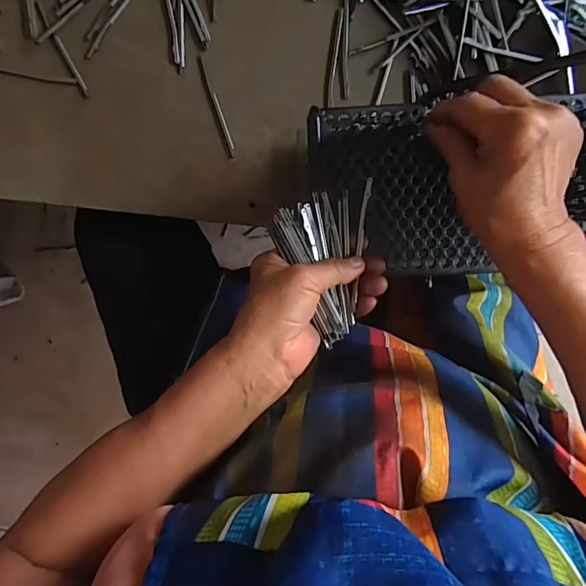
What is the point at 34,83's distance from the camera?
442mm

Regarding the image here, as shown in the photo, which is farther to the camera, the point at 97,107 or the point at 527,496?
the point at 97,107

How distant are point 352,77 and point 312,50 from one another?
4.9 centimetres

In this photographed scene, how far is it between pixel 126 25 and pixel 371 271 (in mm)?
361

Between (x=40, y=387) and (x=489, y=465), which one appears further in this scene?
(x=40, y=387)

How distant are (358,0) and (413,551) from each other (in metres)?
0.473

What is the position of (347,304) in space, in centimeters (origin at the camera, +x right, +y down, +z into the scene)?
(4.3, 0.9, 33.6)

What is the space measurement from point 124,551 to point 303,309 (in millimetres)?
173

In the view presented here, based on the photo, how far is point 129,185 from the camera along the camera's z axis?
442 millimetres

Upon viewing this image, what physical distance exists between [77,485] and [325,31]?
0.458 meters

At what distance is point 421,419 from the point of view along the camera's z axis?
292mm

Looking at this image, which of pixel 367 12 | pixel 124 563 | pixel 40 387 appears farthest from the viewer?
pixel 40 387

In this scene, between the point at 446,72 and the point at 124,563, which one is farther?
the point at 446,72

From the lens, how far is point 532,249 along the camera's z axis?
27.0 centimetres

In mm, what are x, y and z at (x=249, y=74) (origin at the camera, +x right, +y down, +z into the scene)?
(-45, -225, 440)

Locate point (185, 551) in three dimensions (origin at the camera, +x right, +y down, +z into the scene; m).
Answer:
(-0.052, 0.126, 0.208)

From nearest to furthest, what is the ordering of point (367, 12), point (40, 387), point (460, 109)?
point (460, 109) < point (367, 12) < point (40, 387)

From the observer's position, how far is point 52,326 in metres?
0.995

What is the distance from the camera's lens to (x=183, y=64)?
1.437ft

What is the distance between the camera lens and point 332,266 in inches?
12.24

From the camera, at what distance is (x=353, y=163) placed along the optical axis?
1.186 ft

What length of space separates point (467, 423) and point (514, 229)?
14.3 centimetres

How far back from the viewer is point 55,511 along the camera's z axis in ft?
0.898
